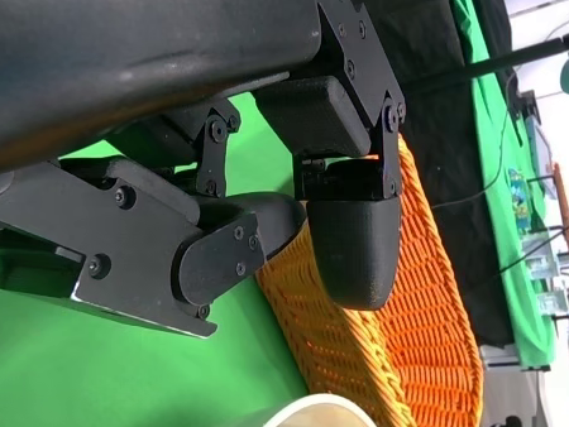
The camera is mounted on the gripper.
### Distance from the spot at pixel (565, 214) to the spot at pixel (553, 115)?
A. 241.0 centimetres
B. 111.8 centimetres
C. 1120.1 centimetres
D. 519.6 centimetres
B

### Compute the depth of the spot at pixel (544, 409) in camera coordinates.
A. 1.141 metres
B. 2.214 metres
A

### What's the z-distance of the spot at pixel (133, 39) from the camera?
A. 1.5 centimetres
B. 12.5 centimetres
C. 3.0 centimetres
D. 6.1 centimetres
D

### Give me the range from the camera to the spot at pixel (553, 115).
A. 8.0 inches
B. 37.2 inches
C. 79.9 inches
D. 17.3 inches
C

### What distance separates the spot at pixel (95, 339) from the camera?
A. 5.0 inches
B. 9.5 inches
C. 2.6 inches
B

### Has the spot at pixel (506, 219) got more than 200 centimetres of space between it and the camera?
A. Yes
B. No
B

